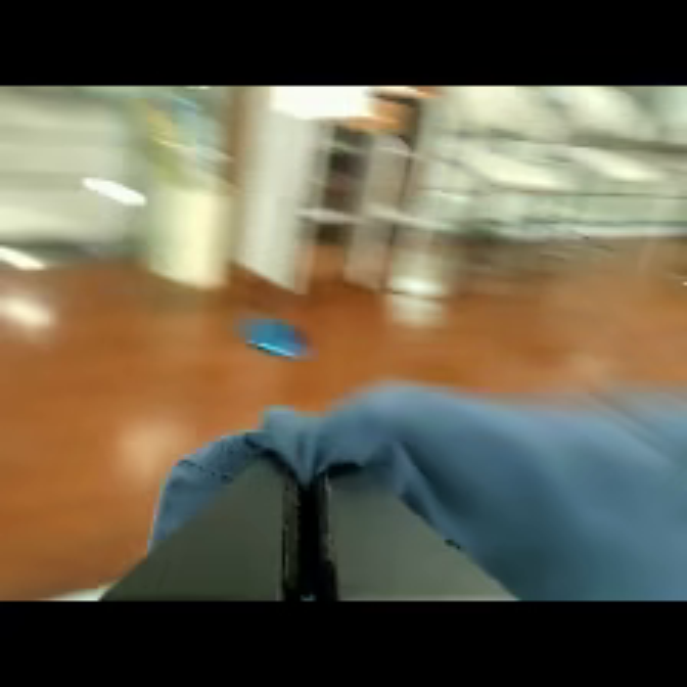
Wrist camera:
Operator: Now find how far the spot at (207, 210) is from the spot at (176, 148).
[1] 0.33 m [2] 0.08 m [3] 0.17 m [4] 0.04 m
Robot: 1
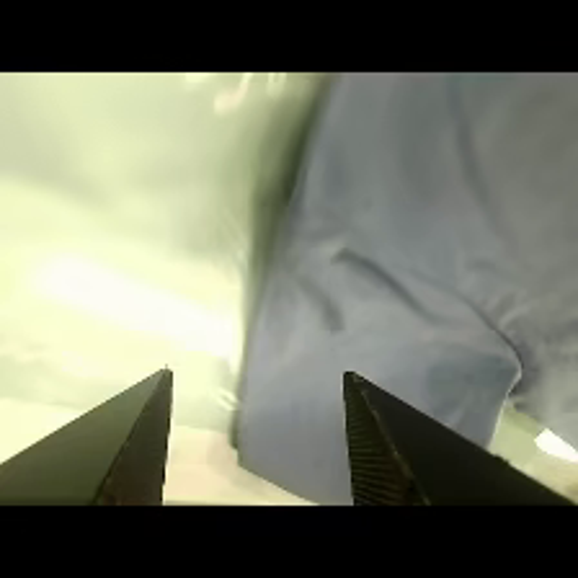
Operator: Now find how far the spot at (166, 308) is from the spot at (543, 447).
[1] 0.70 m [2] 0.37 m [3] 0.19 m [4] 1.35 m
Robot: 2
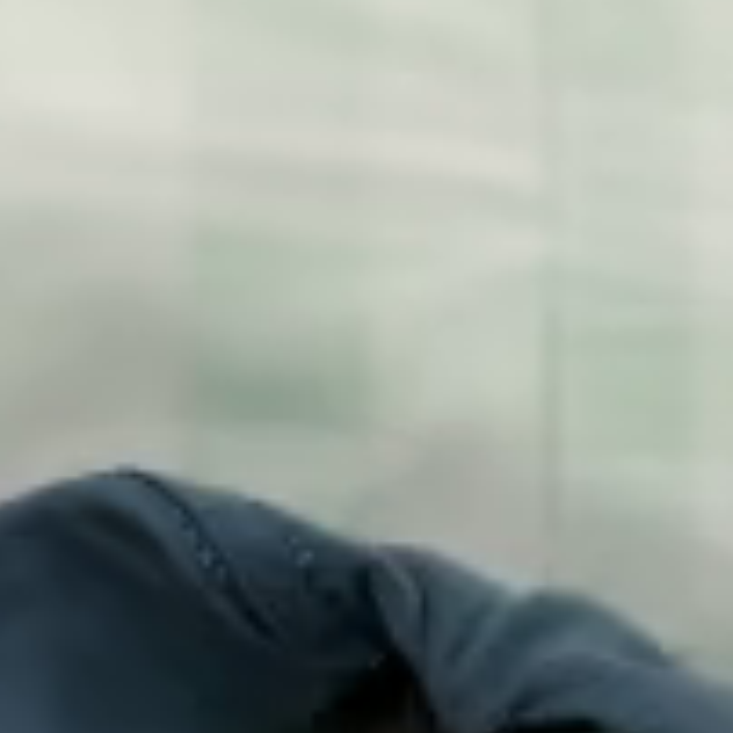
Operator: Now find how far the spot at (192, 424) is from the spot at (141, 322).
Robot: 0.02 m
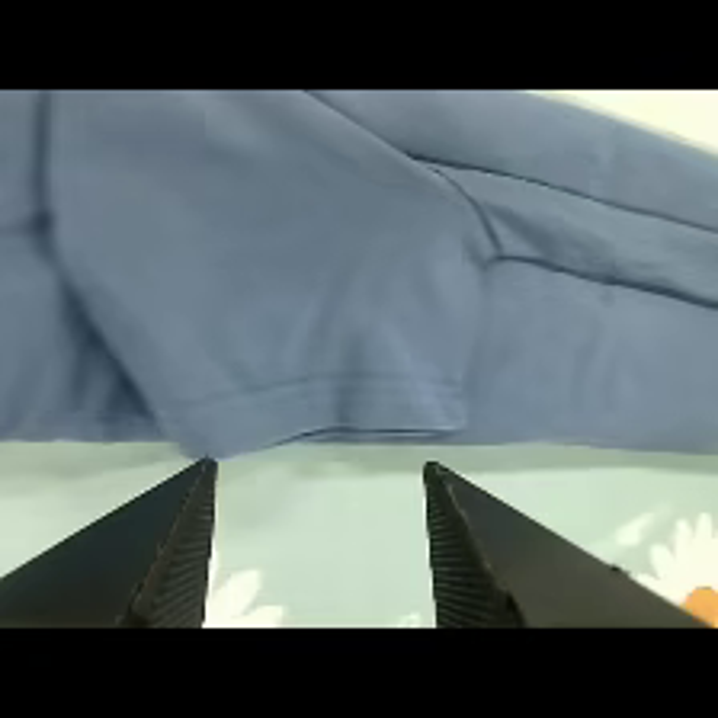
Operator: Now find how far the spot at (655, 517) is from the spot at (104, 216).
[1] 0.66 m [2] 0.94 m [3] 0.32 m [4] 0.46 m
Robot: 3
